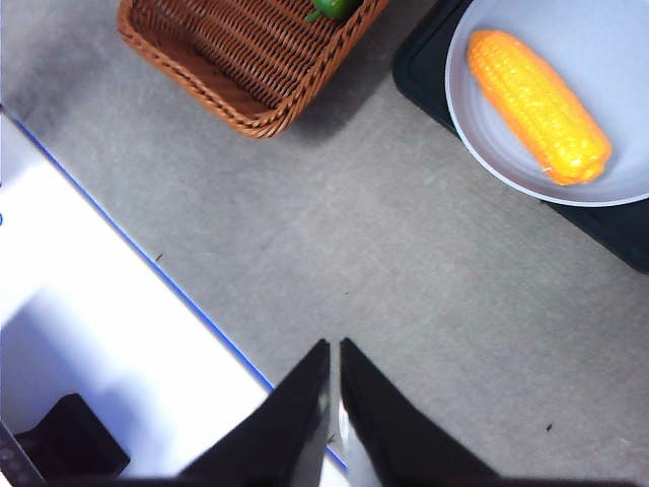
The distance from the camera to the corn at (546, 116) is 309 millimeters.
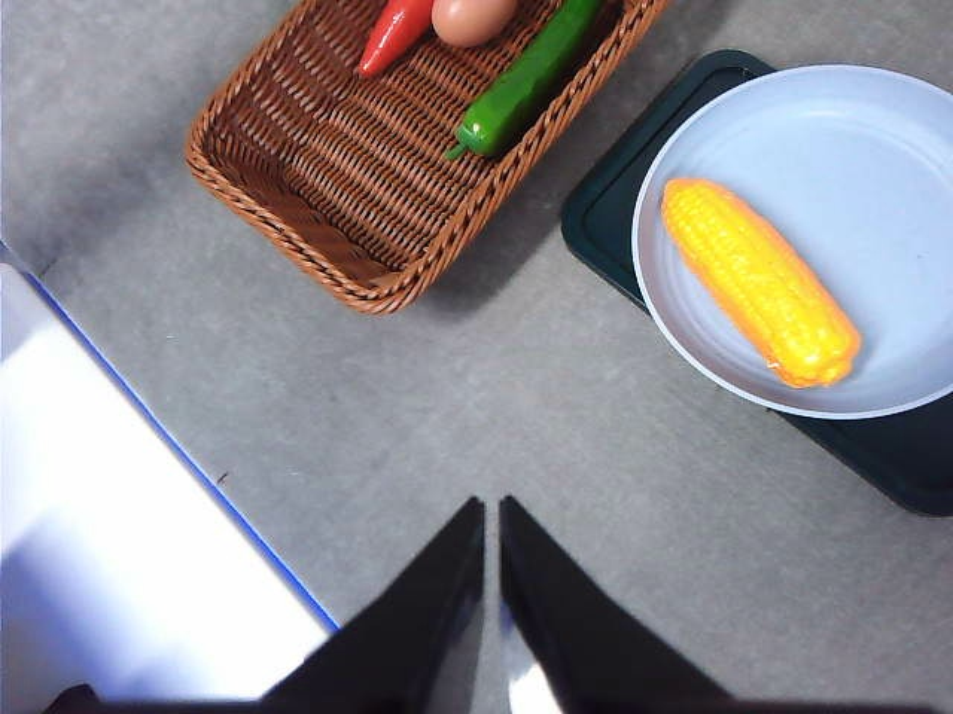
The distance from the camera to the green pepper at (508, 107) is 398 millimeters.
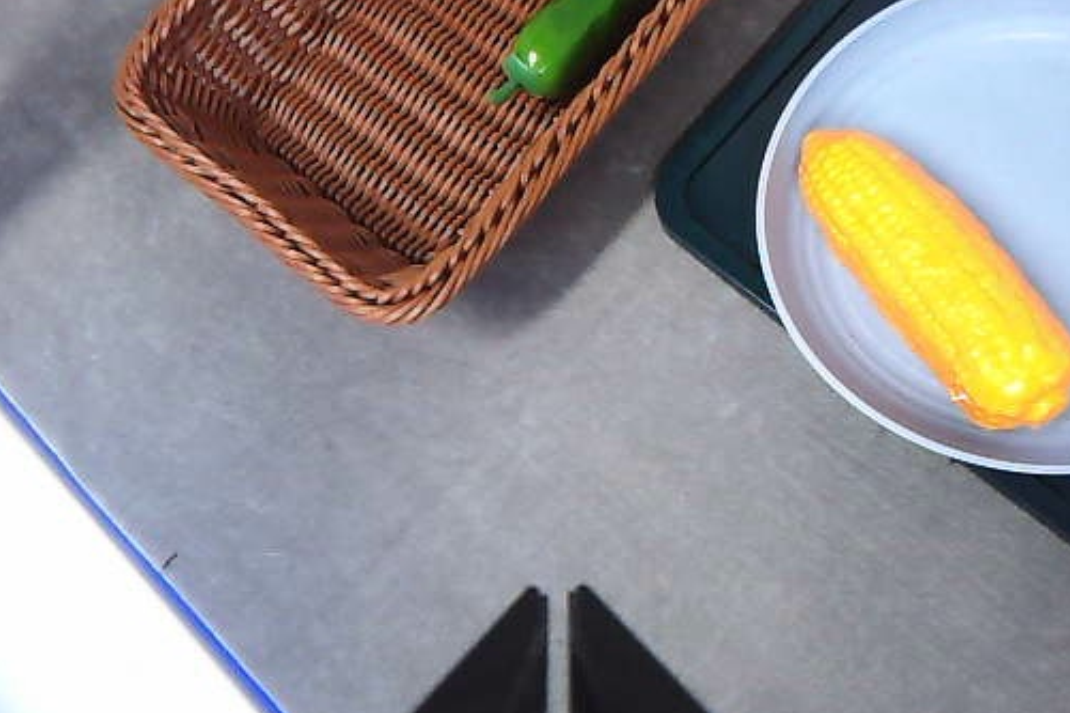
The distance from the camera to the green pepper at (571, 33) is 397 millimeters.
